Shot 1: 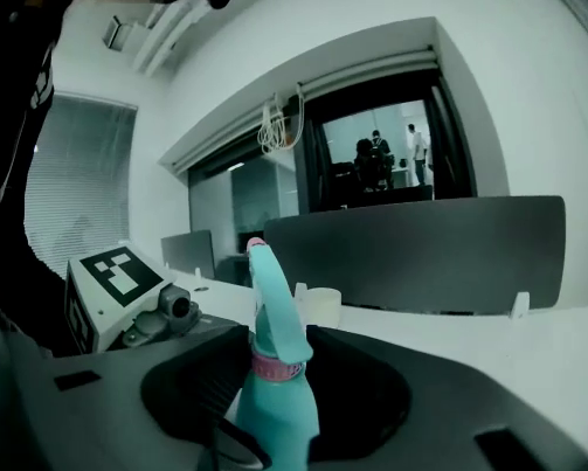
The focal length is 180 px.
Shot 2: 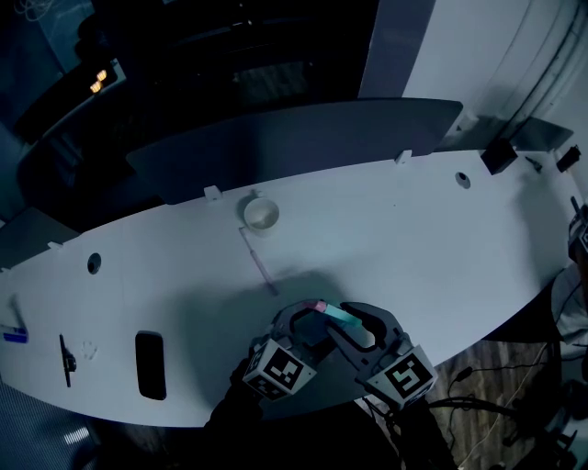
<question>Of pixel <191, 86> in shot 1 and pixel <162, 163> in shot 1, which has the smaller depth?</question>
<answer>Pixel <191, 86> in shot 1.</answer>
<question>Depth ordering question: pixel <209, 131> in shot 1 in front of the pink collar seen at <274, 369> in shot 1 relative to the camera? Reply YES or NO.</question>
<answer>NO.</answer>
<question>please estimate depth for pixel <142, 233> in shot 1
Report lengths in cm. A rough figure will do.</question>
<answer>127 cm.</answer>
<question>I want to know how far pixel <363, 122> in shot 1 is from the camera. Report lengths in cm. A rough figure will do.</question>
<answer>94 cm.</answer>
